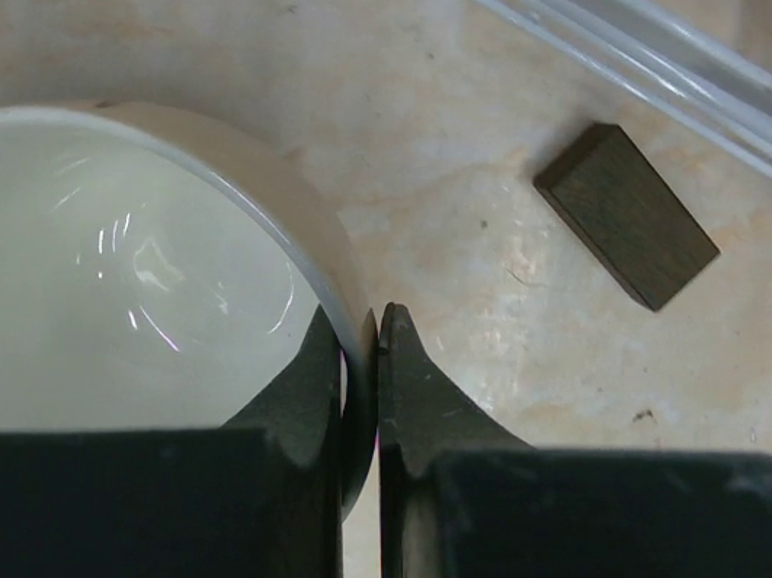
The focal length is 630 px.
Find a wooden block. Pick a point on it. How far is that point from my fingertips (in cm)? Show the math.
Where the fingertips would meet: pixel (366, 320), depth ~ 14.9 cm
Wooden block: pixel (602, 188), depth ~ 19.7 cm
Ahead = object depth - fingertip depth = 19.7 - 14.9 = 4.8 cm
Right of the fingertips ~ 7.4 cm
Down from the fingertips ~ -3.5 cm
Total distance = sqrt(ahead**2 + right**2 + down**2) = sqrt(4.8**2 + 7.4**2 + (-3.5)**2) = 9.5 cm
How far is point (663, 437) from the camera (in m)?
0.23
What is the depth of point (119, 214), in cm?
16.8
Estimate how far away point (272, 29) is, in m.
0.19
